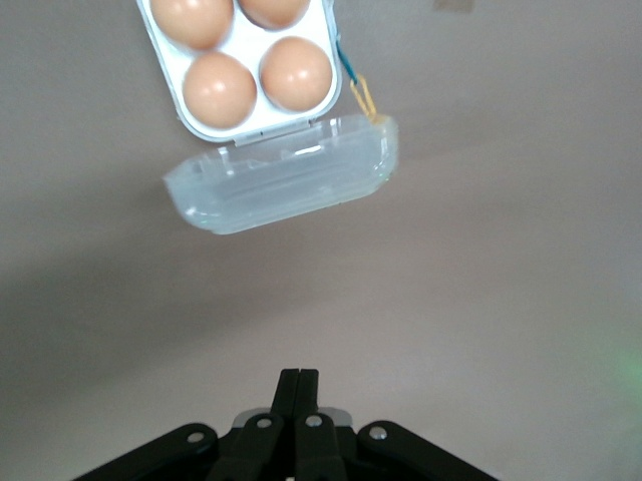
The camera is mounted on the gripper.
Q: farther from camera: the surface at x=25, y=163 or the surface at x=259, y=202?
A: It's the surface at x=25, y=163.
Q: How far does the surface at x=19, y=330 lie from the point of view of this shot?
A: Roughly 12 inches.
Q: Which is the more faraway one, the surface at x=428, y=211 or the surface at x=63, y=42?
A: It's the surface at x=428, y=211.
